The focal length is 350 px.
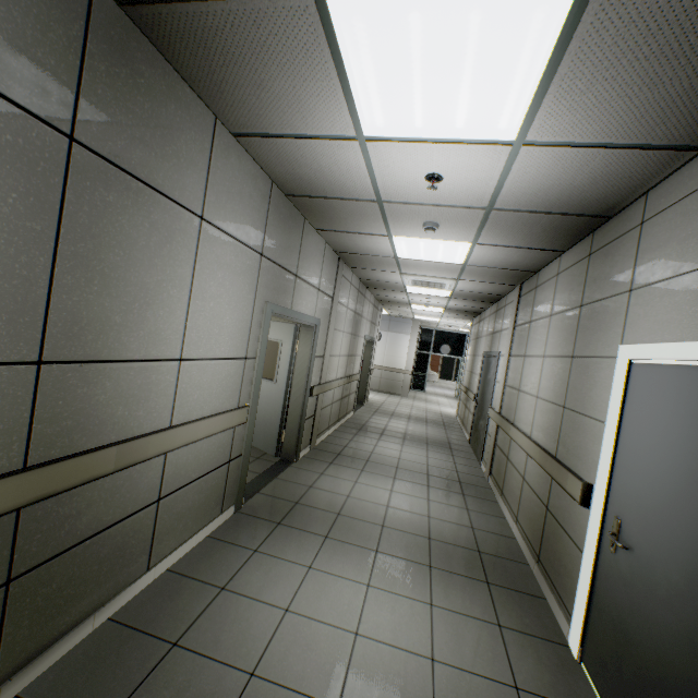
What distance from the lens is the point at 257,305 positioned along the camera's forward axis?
342 centimetres

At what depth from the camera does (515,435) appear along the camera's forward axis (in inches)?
179

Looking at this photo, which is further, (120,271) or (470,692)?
(470,692)

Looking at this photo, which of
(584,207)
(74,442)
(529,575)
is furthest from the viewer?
(529,575)

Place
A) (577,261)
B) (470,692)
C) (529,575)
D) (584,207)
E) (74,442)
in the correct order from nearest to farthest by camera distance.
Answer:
(74,442) → (470,692) → (584,207) → (529,575) → (577,261)

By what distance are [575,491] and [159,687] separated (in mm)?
2969

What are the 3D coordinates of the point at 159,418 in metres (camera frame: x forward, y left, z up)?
(2.34, 1.27, -0.47)

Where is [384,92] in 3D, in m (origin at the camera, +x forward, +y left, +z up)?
(1.91, -0.19, 1.40)

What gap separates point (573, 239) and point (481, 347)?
18.1ft

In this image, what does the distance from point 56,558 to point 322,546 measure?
2062mm

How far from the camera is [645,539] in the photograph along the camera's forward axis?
1.94 m

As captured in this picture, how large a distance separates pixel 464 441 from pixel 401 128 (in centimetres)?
756

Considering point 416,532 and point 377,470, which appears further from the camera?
point 377,470

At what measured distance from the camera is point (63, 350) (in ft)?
5.41

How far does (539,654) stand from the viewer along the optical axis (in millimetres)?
2391

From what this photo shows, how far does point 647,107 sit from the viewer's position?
173cm

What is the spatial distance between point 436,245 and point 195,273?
9.97 feet

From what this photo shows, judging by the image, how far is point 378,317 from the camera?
37.7 ft

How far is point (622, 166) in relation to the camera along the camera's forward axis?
222 centimetres

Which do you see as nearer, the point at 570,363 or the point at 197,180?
the point at 197,180

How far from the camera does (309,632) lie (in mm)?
2281

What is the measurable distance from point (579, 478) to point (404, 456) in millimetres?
3898

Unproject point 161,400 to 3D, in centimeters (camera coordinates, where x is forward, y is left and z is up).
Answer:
(234, 125, -35)
